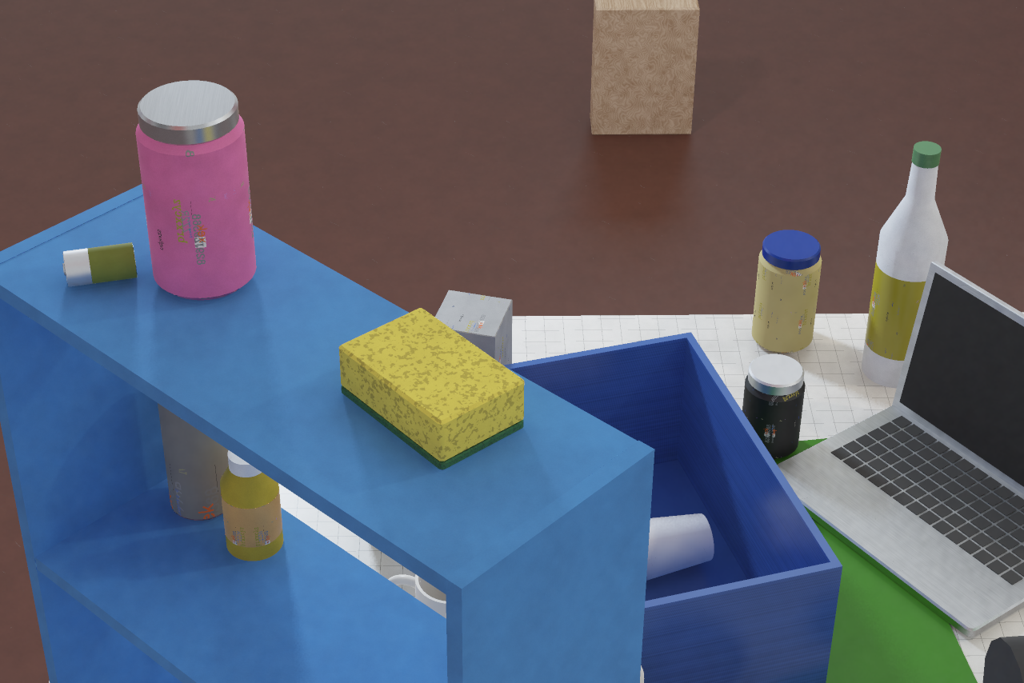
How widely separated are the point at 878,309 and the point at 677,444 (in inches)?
11.58

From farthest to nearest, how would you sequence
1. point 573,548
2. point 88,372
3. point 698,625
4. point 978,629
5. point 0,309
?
point 978,629 → point 698,625 → point 88,372 → point 0,309 → point 573,548

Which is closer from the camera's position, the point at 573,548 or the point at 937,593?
the point at 573,548

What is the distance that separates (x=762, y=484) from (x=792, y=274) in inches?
16.29

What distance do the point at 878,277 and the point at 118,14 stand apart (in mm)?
2926

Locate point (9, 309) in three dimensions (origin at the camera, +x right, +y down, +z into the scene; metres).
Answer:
(-0.377, -0.024, 1.454)

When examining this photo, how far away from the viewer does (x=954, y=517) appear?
2054 millimetres

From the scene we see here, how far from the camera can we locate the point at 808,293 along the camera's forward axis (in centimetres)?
226.3

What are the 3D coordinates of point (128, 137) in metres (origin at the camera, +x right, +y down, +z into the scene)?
(-0.834, -0.444, 4.212)

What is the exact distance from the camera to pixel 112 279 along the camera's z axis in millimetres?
1403

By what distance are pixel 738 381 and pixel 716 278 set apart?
1529mm

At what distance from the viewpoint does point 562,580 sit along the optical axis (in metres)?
1.239

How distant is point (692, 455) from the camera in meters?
2.092

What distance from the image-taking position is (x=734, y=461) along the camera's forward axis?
6.450 feet

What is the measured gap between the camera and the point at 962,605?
1.947m

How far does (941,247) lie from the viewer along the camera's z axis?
7.083 feet

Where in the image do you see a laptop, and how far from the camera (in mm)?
(938, 462), 2127 mm

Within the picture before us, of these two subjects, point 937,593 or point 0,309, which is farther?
point 937,593

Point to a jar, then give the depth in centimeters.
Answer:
[196, 189], 133.2 centimeters
